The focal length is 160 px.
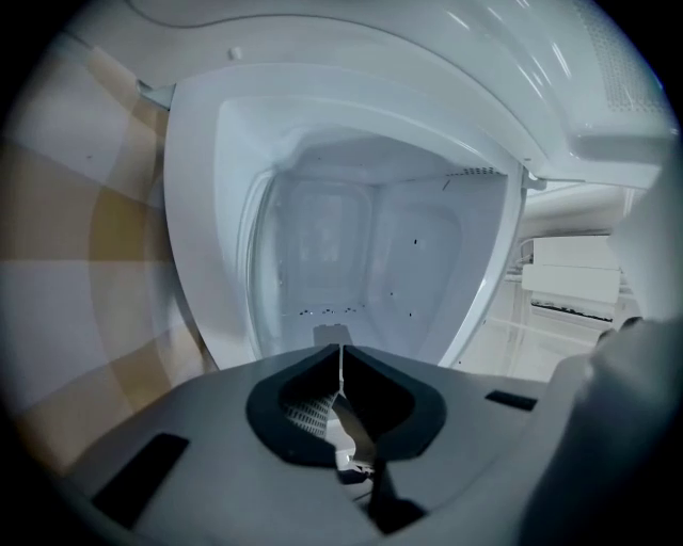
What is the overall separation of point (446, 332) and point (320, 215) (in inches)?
11.03

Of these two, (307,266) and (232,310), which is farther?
(307,266)

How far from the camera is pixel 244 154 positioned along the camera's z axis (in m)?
0.073

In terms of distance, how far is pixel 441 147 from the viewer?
0.244 feet

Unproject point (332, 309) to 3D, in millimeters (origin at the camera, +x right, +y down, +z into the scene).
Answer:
(-19, 89, 364)

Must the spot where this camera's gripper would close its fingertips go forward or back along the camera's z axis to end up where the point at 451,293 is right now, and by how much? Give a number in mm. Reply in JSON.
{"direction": "forward", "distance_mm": 26}

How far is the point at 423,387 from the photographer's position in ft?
0.179

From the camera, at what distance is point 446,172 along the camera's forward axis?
0.391 ft

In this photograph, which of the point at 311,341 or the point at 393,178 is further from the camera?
the point at 311,341

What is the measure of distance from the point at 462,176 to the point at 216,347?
23.4 cm

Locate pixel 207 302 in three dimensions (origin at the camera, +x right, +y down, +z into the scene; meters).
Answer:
(-0.071, 0.017, 0.071)

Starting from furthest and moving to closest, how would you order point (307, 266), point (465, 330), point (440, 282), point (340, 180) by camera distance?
1. point (307, 266)
2. point (340, 180)
3. point (440, 282)
4. point (465, 330)

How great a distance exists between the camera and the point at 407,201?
0.705ft

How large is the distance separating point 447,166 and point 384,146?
2.39 inches

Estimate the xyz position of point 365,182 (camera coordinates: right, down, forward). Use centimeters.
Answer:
(4.6, -16.3, 27.4)

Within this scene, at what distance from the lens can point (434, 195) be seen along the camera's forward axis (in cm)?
15.4

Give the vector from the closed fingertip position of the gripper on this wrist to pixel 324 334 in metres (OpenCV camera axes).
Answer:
(-0.038, 0.067, 0.183)

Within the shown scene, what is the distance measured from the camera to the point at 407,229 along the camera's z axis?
23.5 centimetres

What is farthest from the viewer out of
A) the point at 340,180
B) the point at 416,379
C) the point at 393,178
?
the point at 340,180

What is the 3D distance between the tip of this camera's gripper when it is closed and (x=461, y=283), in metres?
0.110

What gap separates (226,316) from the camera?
3.07 inches

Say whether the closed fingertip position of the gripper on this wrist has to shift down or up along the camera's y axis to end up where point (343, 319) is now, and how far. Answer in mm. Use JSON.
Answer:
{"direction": "down", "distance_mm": 51}

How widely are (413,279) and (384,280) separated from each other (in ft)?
0.291

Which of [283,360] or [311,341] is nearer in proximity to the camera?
[283,360]

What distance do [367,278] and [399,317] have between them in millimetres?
129

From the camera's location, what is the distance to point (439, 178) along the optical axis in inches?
5.51

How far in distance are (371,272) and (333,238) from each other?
0.362 feet
